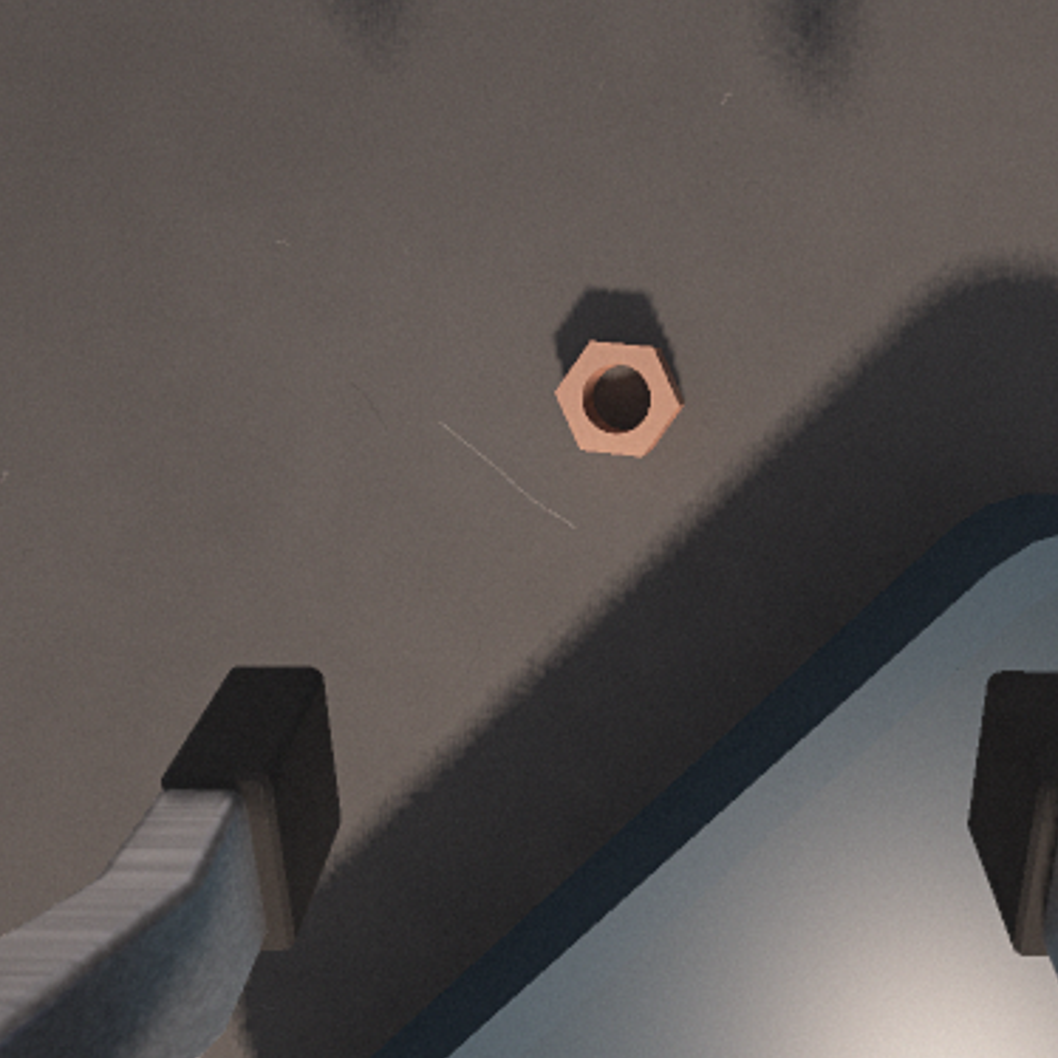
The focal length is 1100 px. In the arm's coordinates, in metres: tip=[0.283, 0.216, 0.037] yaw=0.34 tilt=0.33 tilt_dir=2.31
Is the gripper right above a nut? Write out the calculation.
Nut: at (584, 397)
Where the gripper would land: (727, 559)
Error right in the image: about -0.025 m
Error up in the image: about 0.029 m
Image right, in the arm's axes = (cos(yaw), sin(yaw)) = (cos(0.34), sin(0.34)) = (0.943, 0.333)
Image up, in the arm's axes = (-sin(yaw), cos(yaw)) = (-0.333, 0.943)
Move = error right * image right + error up * image up = -0.025 * (0.943, 0.333) + 0.029 * (-0.333, 0.943) = (-0.033, 0.019) m
Goal = tip + move = (0.283, 0.216) + (-0.033, 0.019) = (0.250, 0.235) m
Length of the move = sqrt((-0.033)^2 + 0.019^2) = 0.038 m
Lined up (within 0.02 m)? 0.038 >= 0.02, so no
